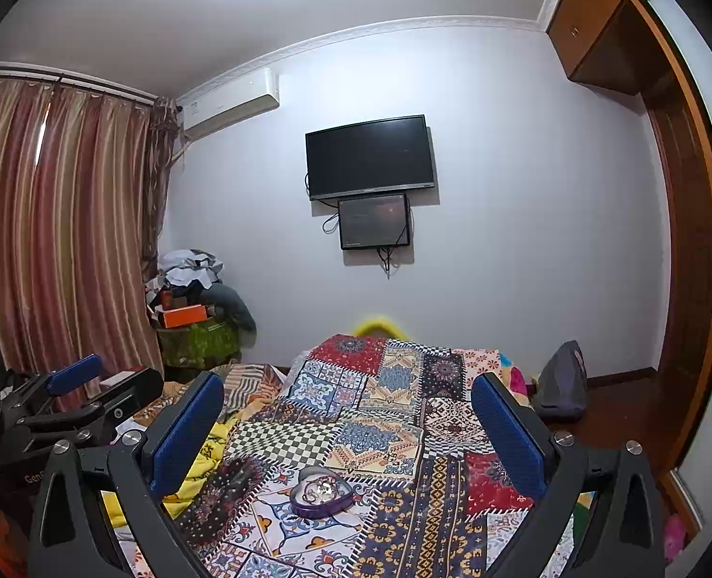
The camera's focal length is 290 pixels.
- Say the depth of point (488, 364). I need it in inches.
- 35.1 inches
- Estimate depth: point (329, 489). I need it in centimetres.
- 39.9 centimetres
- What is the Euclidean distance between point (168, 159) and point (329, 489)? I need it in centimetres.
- 260.6 centimetres
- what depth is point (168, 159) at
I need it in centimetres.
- 193.7 centimetres
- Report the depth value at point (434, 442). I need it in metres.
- 0.581 metres
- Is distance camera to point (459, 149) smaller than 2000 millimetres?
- Yep
